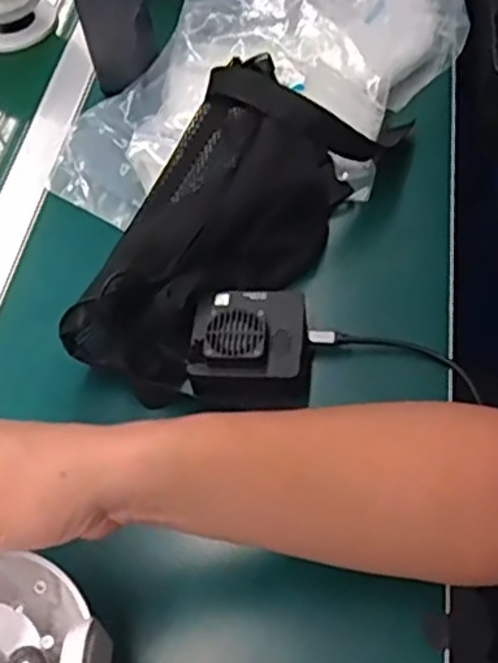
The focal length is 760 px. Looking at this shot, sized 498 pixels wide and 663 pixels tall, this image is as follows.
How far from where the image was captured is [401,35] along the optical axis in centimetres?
67.8

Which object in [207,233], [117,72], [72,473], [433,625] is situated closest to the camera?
[72,473]

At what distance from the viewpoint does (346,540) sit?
38.7 centimetres

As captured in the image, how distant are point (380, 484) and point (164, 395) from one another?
0.627ft

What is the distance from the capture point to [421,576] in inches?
15.81

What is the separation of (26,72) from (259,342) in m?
0.484

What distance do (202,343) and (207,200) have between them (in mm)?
101

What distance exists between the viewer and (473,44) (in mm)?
759

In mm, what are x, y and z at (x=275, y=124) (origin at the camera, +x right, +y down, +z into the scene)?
(18, -147, 544)

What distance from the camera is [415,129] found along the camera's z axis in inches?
24.70

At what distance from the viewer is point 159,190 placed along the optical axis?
0.575m

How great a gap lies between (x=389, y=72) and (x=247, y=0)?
154mm

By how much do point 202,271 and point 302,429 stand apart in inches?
7.20

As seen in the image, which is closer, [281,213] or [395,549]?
[395,549]

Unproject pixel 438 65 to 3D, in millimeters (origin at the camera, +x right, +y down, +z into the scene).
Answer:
(166, -233, 676)

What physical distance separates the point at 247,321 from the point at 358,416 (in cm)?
13.7

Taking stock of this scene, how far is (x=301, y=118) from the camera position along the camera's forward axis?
56.0cm

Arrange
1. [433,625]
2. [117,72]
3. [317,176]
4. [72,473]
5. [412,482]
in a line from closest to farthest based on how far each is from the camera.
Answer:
[72,473] < [412,482] < [433,625] < [317,176] < [117,72]

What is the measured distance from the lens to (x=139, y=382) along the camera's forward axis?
1.713 feet

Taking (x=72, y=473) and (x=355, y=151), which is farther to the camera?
(x=355, y=151)

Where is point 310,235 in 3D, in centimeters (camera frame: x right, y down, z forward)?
(4.7, -7.3, 58.7)

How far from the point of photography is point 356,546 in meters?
0.390
